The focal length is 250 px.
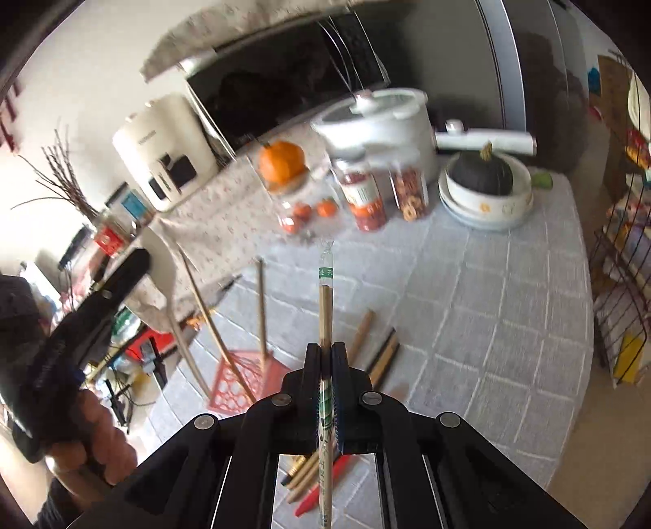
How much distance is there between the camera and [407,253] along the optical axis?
1.221 ft

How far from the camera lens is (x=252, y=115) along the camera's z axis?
1.494 ft

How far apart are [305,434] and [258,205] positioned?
25.99 inches

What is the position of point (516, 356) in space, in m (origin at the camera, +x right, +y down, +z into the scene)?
(0.222, 0.082, 0.223)

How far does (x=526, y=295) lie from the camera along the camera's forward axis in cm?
25.4

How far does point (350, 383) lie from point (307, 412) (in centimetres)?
2.1

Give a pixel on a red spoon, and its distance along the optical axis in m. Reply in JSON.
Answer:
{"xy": [310, 500], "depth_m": 0.209}

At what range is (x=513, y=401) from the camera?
7.74 inches

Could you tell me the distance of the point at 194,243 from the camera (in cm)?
62.6

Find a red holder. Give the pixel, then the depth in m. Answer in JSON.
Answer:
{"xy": [249, 376], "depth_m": 0.265}

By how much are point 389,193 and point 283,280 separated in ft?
0.79

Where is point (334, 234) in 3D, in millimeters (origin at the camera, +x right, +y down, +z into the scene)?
(14, -97, 463)

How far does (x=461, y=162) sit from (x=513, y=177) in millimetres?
92

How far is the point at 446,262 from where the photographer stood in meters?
0.34

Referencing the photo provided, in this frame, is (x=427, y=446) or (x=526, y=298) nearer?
(x=427, y=446)

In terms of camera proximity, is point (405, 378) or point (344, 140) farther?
point (344, 140)

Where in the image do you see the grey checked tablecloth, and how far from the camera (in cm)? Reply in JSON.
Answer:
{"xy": [488, 309], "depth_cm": 27.1}

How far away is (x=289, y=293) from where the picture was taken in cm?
41.8

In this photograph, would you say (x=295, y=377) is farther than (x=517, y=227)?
No

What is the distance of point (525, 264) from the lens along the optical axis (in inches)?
10.89
